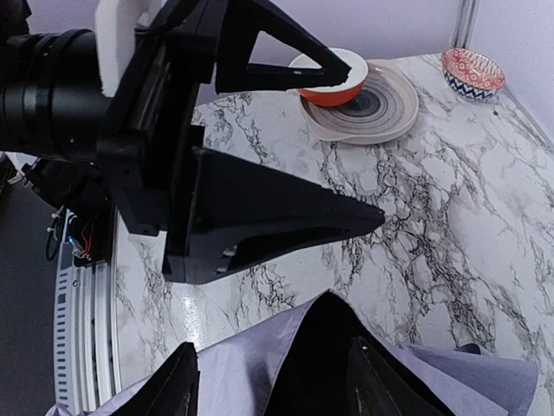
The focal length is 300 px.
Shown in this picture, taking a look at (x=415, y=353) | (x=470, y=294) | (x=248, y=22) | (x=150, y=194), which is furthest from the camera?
(x=470, y=294)

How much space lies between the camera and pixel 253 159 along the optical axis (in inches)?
16.55

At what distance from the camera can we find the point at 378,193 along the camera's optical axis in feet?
1.170

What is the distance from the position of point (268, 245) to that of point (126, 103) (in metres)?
0.072

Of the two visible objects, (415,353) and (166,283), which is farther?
(166,283)

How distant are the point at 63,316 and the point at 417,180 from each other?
530 mm

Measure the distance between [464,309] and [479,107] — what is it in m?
0.343

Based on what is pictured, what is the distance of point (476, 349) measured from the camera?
9.20 inches

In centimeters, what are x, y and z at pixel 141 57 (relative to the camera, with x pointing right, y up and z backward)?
(-4.1, 4.7, -8.1)

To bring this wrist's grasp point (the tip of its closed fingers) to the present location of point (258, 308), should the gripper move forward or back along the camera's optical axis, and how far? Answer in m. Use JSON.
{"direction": "forward", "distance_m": 0.218}

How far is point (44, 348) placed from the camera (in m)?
0.320

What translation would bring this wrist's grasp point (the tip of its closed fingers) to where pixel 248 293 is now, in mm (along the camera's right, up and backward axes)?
(-24, -46, -229)

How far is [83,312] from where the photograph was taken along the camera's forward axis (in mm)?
342

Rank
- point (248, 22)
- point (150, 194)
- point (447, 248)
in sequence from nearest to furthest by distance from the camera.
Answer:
point (150, 194) < point (248, 22) < point (447, 248)

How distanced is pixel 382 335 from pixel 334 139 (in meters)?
0.255

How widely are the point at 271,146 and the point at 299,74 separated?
267 millimetres

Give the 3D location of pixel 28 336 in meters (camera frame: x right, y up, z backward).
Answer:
(-0.381, -0.207, -0.333)

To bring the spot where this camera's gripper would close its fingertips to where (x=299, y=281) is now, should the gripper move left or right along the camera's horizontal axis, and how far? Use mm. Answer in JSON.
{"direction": "right", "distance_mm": 32}

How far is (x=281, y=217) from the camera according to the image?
82 mm

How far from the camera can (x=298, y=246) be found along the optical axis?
116mm

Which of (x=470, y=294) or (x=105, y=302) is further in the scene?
(x=105, y=302)

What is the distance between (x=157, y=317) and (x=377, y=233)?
27.9 centimetres

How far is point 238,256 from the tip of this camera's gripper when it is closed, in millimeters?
40

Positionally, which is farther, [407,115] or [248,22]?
[407,115]

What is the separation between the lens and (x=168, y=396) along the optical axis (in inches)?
2.57

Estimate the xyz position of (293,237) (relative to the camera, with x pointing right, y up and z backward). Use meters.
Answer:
(0.009, -0.012, -0.114)

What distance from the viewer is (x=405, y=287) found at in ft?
0.962
